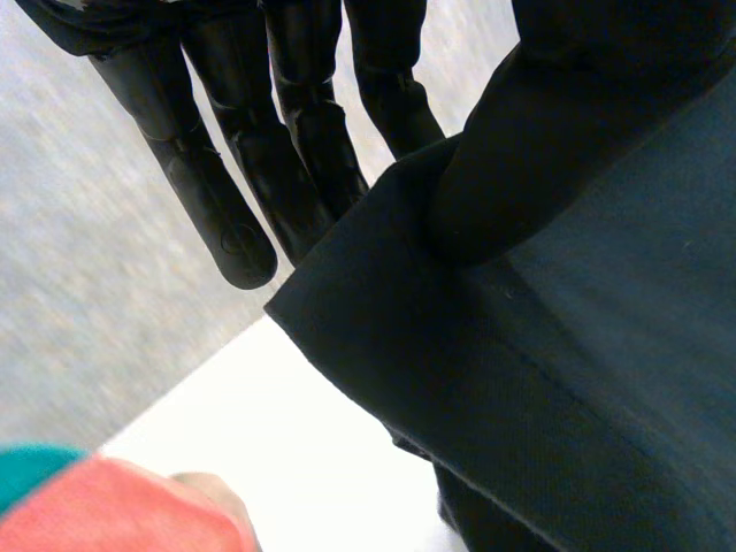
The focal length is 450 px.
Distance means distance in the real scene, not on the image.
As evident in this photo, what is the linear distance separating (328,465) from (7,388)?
0.481 meters

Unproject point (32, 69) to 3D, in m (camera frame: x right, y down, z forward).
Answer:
(-0.413, -0.259, 0.550)

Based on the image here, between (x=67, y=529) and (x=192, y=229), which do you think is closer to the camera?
(x=67, y=529)

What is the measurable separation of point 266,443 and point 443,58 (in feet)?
2.450

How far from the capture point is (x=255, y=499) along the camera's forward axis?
1.392 feet

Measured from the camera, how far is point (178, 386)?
27.82 inches

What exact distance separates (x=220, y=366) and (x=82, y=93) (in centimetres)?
41.7

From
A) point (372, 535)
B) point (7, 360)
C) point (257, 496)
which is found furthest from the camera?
point (7, 360)

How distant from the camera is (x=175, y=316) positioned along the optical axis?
27.17 inches

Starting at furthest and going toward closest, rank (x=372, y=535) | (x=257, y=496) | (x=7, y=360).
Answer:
(x=7, y=360) > (x=257, y=496) > (x=372, y=535)

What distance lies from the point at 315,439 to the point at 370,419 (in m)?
0.063

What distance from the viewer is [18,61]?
54.3 cm

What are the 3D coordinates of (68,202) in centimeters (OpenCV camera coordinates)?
(-39.9, -10.2, 59.3)

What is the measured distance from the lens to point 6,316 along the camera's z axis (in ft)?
1.908

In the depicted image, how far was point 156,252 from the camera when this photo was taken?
660 mm

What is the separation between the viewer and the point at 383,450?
40.0 cm

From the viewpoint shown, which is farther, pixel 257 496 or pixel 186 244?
pixel 186 244

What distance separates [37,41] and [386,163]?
529 millimetres

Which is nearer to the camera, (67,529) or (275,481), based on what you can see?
(67,529)

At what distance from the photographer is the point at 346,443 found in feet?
1.401

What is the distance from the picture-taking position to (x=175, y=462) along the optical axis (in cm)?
53.9

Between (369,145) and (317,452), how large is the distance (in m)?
0.554

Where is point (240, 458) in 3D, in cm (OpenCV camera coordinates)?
(-13.8, 19.2, 48.3)
